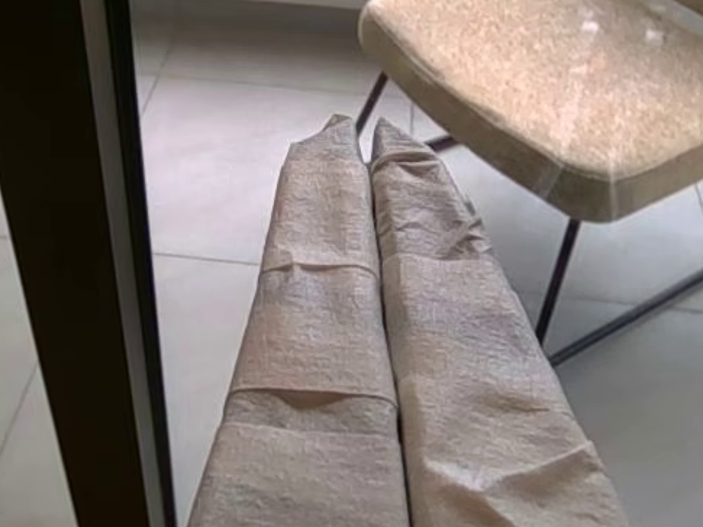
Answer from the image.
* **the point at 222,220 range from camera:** 169 cm
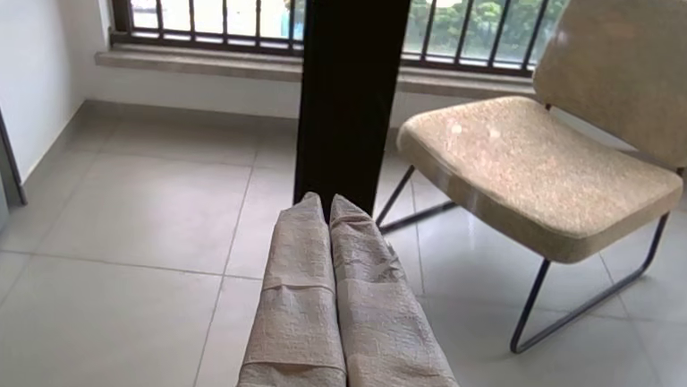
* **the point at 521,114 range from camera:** 173 cm
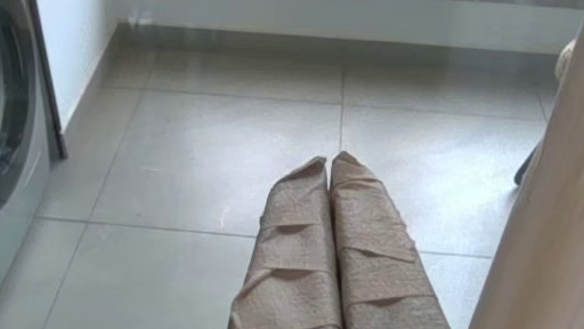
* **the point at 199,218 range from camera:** 166 cm
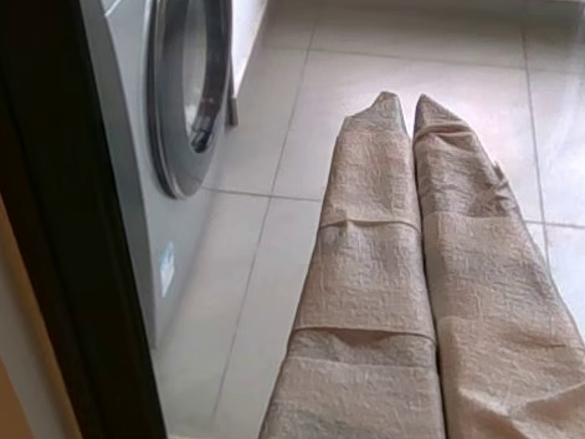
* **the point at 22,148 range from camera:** 76 cm
